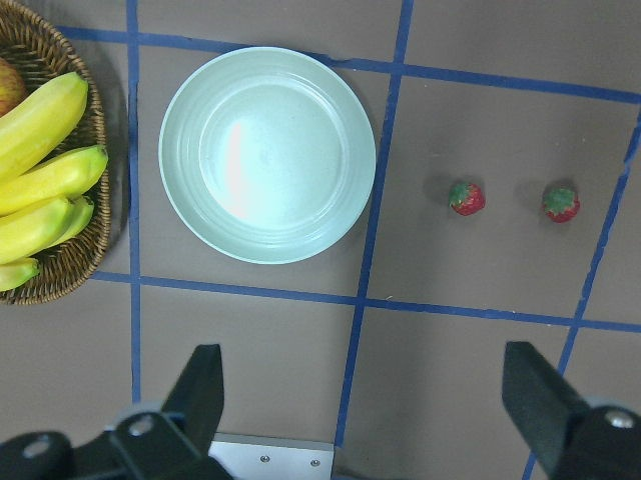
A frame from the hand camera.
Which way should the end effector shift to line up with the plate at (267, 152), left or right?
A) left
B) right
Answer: A
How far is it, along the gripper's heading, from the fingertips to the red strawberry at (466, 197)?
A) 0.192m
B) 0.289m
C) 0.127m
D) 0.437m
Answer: B
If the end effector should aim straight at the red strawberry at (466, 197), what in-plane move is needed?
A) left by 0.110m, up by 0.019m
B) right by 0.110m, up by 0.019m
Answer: B
